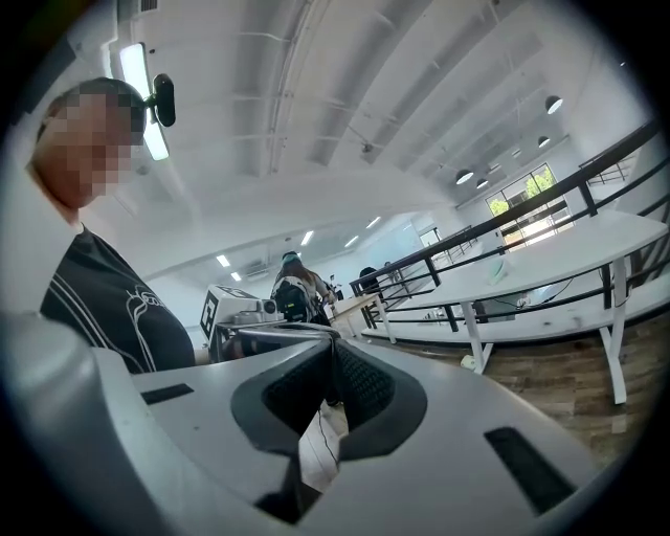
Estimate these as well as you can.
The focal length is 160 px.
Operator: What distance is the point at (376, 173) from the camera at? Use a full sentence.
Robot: From the lens, the point at (376, 173) is about 4.46 meters away.
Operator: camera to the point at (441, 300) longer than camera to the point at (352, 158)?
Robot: no
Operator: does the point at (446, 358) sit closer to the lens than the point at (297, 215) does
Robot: yes
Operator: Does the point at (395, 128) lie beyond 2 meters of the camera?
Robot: yes
